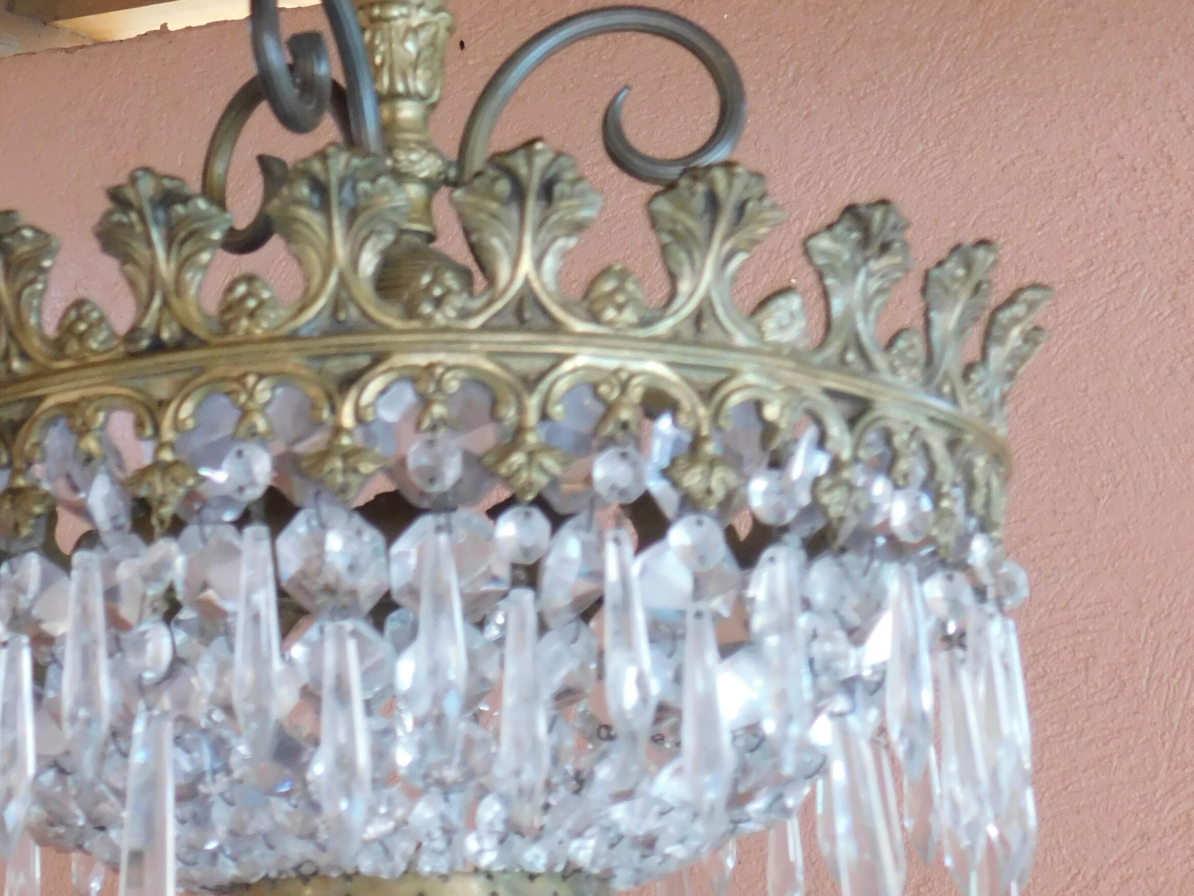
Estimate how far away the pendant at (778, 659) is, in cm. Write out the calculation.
Opposite edges: (775, 543), (788, 777)
Actual span: about 6.4 cm
Span in pixels = sqrt((788 - 775)^2 + (777 - 543)^2) = 234 px
Focal length: about 3060 px
Depth = focal length * actual span / span in pixels = 3060 * 6.4 / 234 = 83.7 cm
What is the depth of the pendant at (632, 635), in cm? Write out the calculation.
Opposite edges: (626, 530), (632, 740)
Actual span: about 5.7 cm
Span in pixels = sqrt((632 - 626)^2 + (740 - 530)^2) = 210 px
Depth = focal length * actual span / span in pixels = 3060 * 5.7 / 210 = 83.1 cm
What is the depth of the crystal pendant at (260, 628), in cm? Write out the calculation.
Opposite edges: (257, 524), (257, 759)
Actual span: about 6.2 cm
Span in pixels = 759 - 524 = 235 px
Depth = focal length * actual span / span in pixels = 3060 * 6.2 / 235 = 80.7 cm
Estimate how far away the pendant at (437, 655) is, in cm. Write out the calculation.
Opposite edges: (448, 524), (434, 755)
Actual span: about 5.9 cm
Span in pixels = sqrt((448 - 434)^2 + (755 - 524)^2) = 231 px
Depth = focal length * actual span / span in pixels = 3060 * 5.9 / 231 = 78.2 cm
